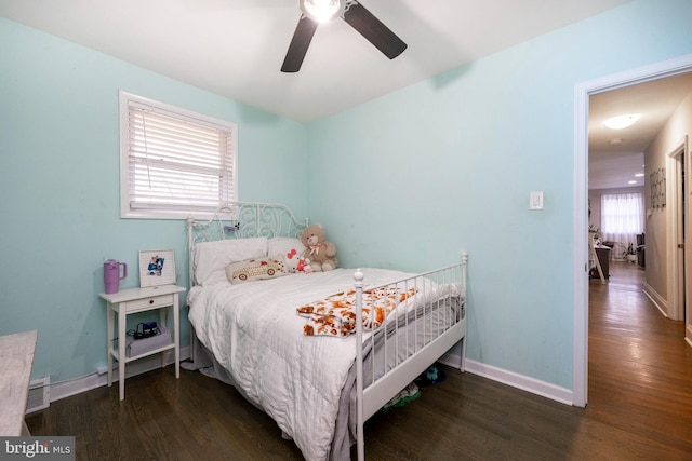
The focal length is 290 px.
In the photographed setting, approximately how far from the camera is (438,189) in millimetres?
2424

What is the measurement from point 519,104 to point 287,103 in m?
2.09

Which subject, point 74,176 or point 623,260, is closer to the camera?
point 74,176

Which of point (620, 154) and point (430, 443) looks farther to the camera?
point (620, 154)

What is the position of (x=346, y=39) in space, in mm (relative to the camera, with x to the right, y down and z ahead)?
(4, -1302, 1963)

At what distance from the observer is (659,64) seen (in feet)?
5.19

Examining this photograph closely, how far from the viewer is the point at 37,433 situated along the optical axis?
5.25 feet

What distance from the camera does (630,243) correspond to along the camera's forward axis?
882 centimetres

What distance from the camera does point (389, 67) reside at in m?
2.31

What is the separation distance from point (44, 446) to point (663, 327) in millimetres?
4929

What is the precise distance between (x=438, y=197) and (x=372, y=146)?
89 centimetres

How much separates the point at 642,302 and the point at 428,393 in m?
4.13

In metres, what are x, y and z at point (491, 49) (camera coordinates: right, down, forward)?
(1.04, -1.30, 2.07)

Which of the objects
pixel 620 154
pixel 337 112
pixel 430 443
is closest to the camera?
pixel 430 443

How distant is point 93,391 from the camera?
6.60ft

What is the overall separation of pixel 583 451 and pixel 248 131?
3415 millimetres

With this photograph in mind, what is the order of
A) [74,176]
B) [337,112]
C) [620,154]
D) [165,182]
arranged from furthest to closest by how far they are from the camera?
[620,154], [337,112], [165,182], [74,176]

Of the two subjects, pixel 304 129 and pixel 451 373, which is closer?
pixel 451 373

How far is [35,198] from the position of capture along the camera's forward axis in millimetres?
1867

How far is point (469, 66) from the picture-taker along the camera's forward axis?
224 centimetres

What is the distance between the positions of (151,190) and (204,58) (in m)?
1.13

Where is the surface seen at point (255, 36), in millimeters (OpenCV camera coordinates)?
(-603, -1299, 1926)

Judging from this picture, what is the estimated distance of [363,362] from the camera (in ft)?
4.45
